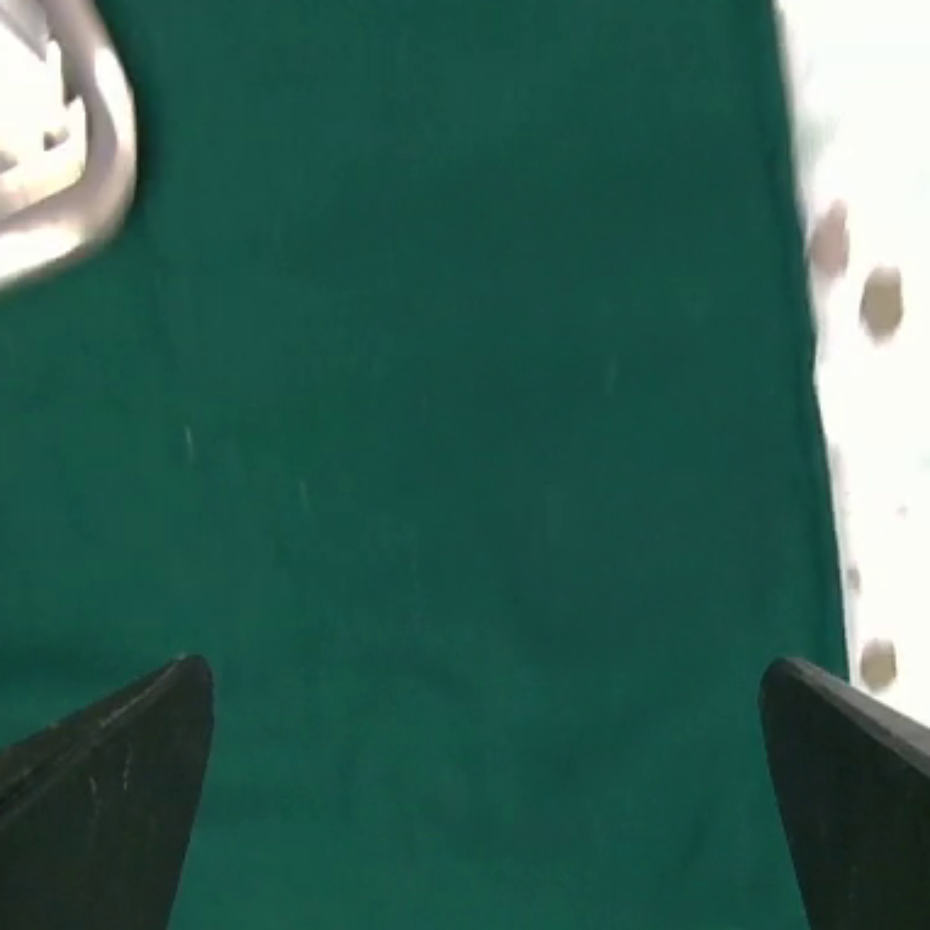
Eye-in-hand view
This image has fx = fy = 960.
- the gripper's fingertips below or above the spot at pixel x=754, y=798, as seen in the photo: above
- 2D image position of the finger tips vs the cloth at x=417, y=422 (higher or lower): lower
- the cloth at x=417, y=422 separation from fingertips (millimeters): 167
